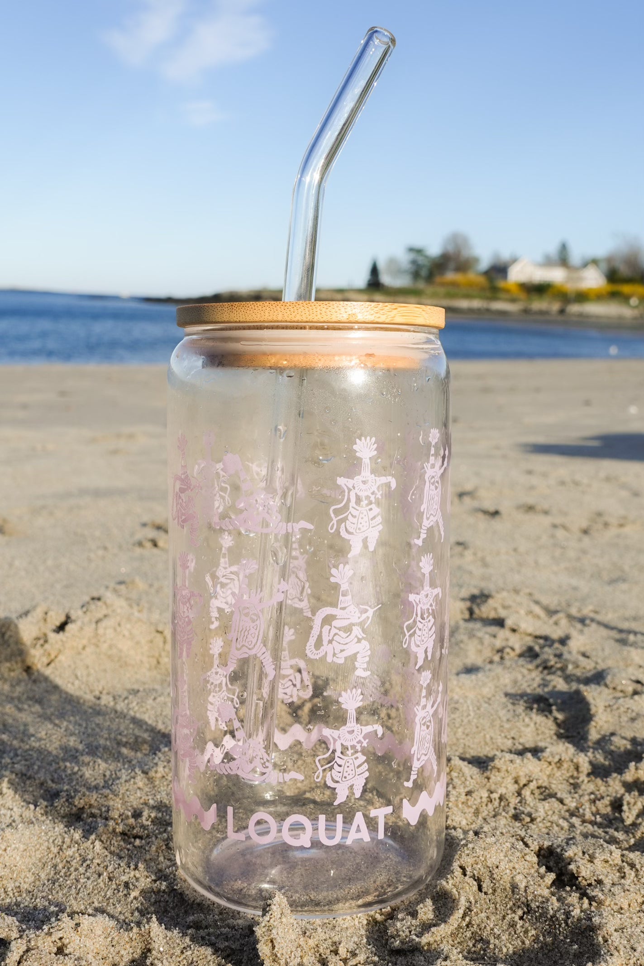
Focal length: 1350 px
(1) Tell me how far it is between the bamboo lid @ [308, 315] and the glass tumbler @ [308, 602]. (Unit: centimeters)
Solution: 7.2 cm
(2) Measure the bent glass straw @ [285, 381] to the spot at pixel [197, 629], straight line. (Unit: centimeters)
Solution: 6.8 cm
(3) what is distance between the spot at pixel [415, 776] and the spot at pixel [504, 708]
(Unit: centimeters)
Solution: 10.6 cm
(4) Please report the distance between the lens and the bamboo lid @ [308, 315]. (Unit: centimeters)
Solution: 31.8 cm
